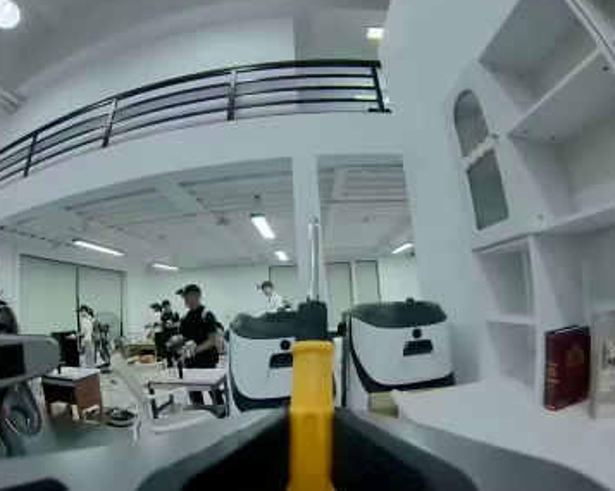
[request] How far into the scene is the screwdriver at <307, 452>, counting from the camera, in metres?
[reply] 0.087 metres.
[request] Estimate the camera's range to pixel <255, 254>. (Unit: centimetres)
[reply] 499.5 centimetres.
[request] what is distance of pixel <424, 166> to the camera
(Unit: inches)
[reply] 72.7 inches.
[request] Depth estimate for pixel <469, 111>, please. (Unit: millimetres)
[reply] 847 millimetres.
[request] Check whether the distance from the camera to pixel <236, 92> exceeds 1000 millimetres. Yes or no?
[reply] Yes.
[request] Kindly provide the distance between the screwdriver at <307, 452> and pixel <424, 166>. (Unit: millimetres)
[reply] 2084 millimetres.
